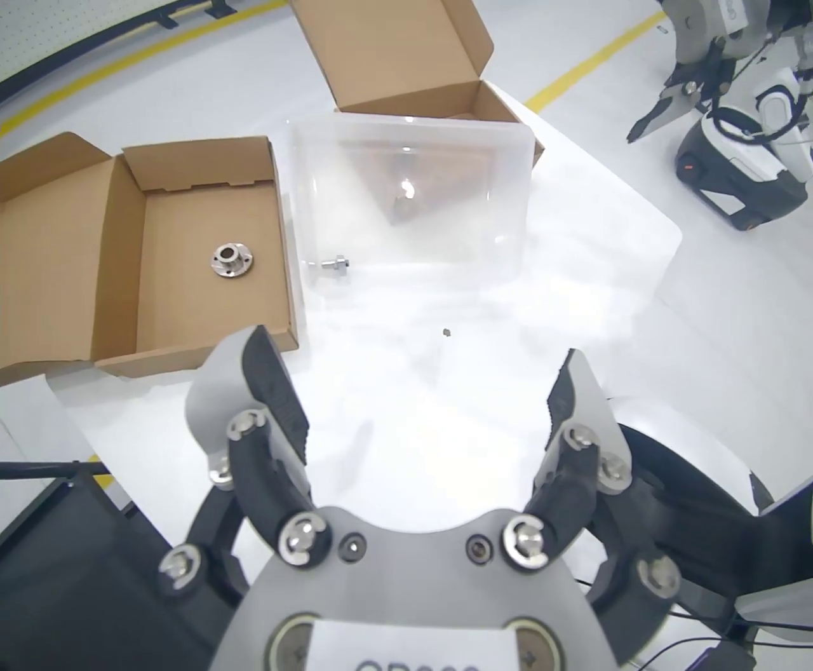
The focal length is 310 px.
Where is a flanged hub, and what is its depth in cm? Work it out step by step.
Location: (232, 261)
Opposite edges: (211, 260), (252, 260)
Apparent span = 252 − 211 = 41 px
True span ≈ 5.6 cm
Distance from the camera = focal length × true span / apparent span = 310 × 5.6 / 41 = 42.3 cm
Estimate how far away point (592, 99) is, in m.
1.91
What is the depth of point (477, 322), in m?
0.48
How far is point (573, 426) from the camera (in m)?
0.09
